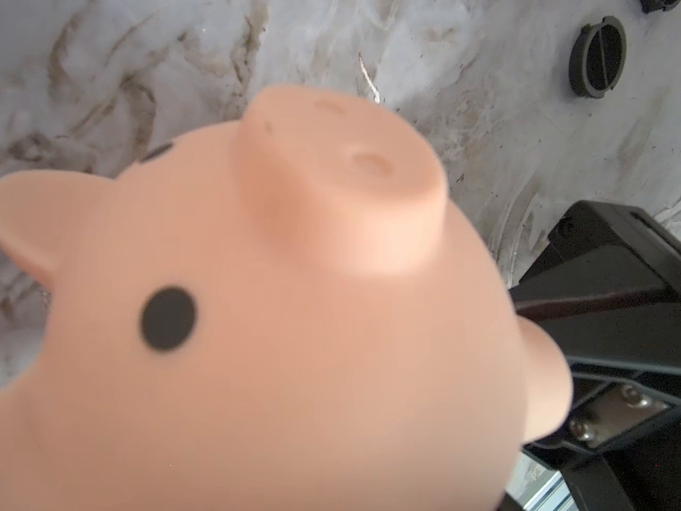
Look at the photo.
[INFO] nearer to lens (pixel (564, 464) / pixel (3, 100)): Pixel (3, 100)
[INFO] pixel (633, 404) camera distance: 10.8 centimeters
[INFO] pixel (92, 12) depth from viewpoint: 10.0 centimeters
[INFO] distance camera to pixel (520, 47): 19.1 centimeters
